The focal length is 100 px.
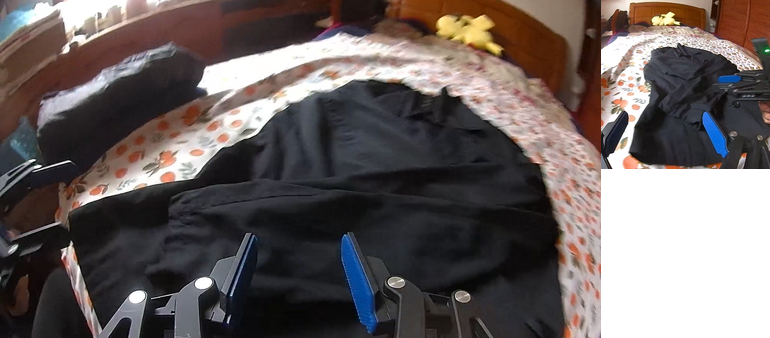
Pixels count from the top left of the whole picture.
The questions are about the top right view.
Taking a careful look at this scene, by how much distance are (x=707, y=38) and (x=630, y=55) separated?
3.722 feet

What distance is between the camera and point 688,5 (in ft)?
5.353

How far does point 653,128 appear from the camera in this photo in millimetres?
169

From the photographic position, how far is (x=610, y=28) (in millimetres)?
1306

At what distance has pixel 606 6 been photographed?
1.128 m

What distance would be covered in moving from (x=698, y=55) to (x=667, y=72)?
299mm

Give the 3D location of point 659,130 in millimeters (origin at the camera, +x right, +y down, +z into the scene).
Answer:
(-44, 84, 174)

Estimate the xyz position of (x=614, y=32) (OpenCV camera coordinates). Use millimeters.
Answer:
(-825, -646, 916)

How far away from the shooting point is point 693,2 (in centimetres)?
164.7

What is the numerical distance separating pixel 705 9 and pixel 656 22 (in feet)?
3.681

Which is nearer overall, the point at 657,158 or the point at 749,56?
the point at 657,158

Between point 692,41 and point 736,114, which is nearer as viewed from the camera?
point 736,114

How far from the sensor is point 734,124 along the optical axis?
0.219m

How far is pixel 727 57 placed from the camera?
0.733 m

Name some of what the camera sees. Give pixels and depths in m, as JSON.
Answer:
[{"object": "sleeve", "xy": [680, 95], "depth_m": 0.254}, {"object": "wooden headboard", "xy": [666, 8], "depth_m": 1.538}]

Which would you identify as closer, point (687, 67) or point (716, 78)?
point (716, 78)

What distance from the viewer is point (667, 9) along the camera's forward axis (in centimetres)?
155.2

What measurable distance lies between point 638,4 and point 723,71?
1.960 metres
